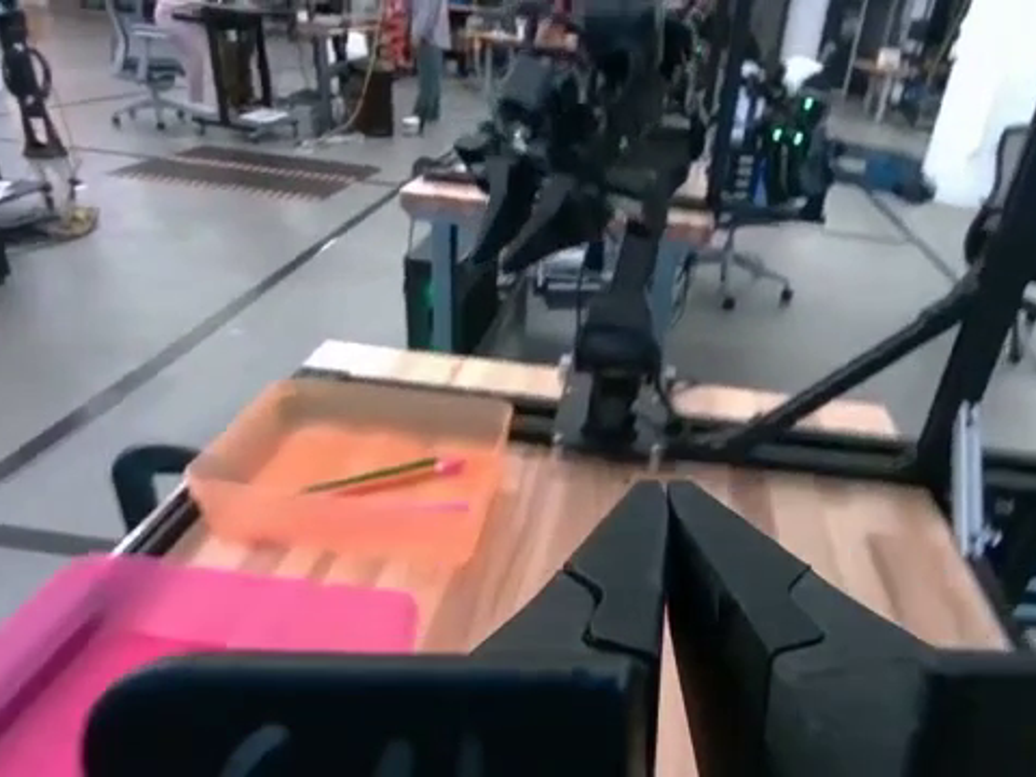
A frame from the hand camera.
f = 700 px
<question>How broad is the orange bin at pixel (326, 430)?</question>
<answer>10.6 inches.</answer>
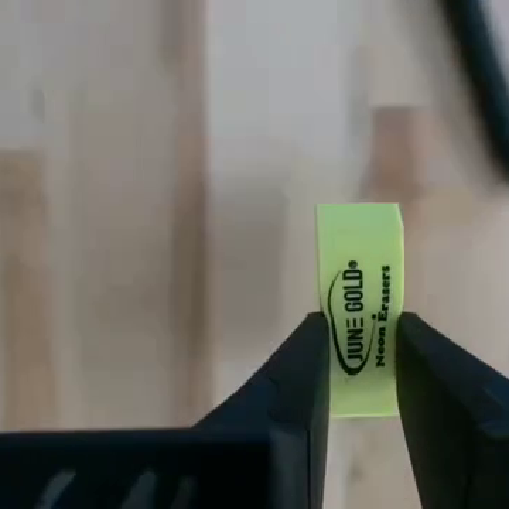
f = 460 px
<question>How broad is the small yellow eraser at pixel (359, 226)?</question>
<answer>0.7 inches.</answer>
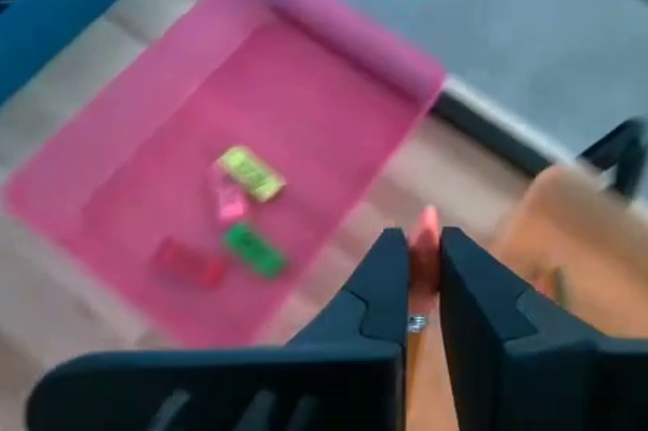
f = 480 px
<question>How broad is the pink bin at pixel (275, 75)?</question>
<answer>7.4 inches.</answer>
